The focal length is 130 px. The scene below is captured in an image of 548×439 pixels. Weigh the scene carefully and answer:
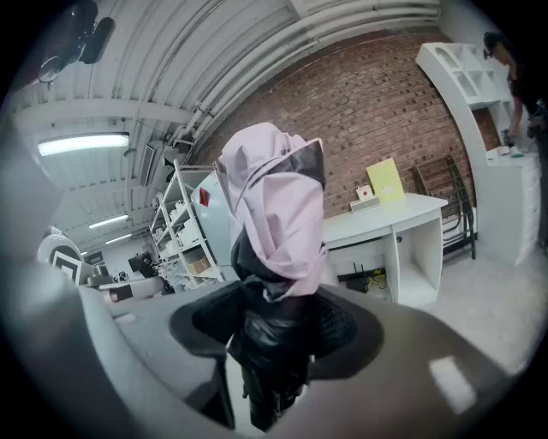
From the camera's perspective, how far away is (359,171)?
103.7 centimetres

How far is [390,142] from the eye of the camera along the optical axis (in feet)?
2.744

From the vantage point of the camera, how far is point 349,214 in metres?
1.056

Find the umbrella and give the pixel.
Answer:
(276, 202)

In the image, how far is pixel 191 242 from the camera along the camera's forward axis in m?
1.456

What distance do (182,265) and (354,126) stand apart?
2.980 metres

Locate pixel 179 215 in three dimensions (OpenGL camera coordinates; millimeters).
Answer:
(-1272, 63, -1445)

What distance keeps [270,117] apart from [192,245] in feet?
5.885

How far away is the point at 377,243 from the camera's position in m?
0.990

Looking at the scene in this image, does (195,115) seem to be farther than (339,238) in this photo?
Yes

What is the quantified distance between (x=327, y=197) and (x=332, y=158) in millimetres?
384

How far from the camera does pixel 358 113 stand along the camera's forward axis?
893 mm

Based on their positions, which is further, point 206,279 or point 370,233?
point 206,279

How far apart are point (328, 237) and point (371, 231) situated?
26.6 centimetres

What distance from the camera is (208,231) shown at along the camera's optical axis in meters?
1.253

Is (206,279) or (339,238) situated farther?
(206,279)

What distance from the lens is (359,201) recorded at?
1027 mm

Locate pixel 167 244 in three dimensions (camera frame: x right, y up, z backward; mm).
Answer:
(-2261, -494, -2171)
